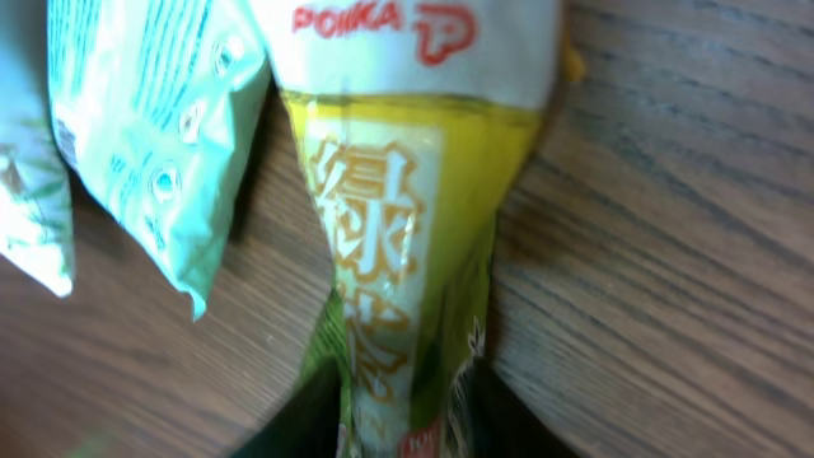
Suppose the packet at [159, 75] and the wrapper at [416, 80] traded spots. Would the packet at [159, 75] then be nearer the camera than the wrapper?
yes

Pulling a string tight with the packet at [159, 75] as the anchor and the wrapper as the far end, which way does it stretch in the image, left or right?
right

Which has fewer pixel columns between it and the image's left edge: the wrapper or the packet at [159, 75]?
the packet

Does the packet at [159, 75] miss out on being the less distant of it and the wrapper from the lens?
yes

